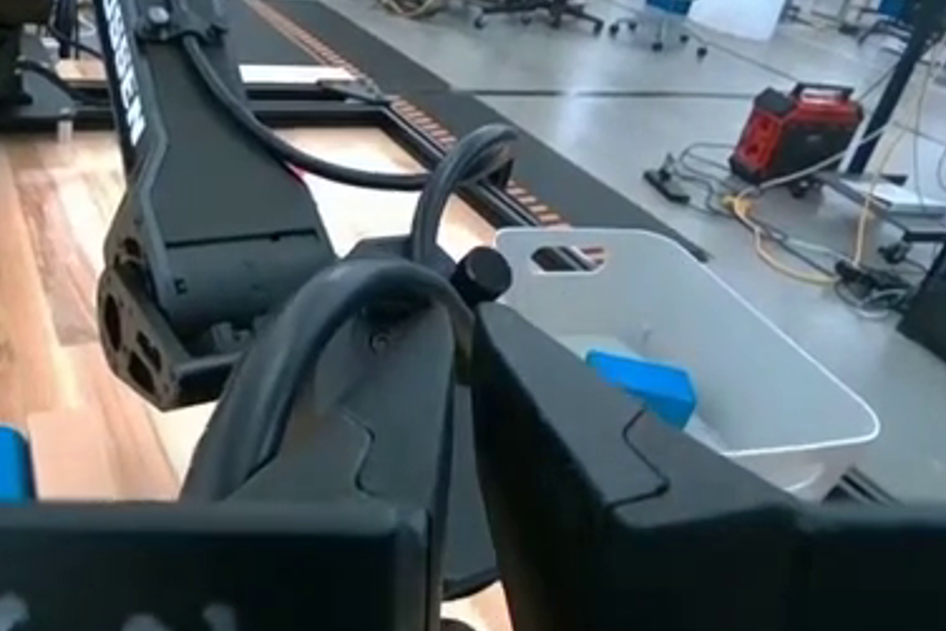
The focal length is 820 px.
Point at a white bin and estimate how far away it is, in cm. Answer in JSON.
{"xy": [652, 307], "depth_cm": 54.1}
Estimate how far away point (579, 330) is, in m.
0.548
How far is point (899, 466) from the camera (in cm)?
195.7
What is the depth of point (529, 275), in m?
0.515
